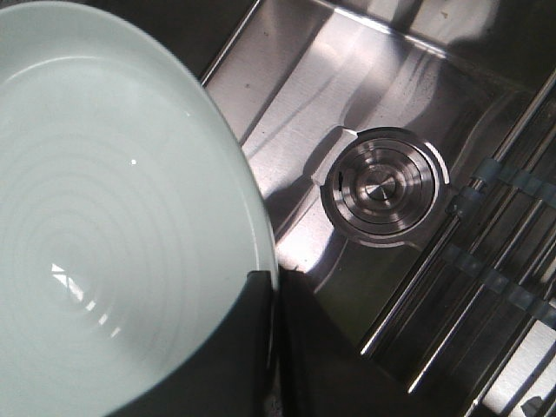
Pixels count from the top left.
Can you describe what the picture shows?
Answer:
A pale plate is held by a dark gripper over a shiny metal sink with a round drain and a metal rack to the right.
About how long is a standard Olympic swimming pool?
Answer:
About 50 metres
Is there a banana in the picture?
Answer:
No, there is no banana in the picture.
How far does the surface at 323,287 lie from the point of view of this shot (inches)?
Answer:
18.0 inches
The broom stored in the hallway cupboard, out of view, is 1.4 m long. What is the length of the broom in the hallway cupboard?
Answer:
The broom in the hallway cupboard is 1.4 m long.
Measured from the camera, is the surface at 476,317 farther than the plate at 105,218?
Answer:
Yes
From where this photo was taken, how far away is the round drain at 382,186 (inches)?
Answer:
18.3 inches
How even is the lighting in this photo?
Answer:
The lighting is uneven, with bright reflections in some places and dark shadows in others.
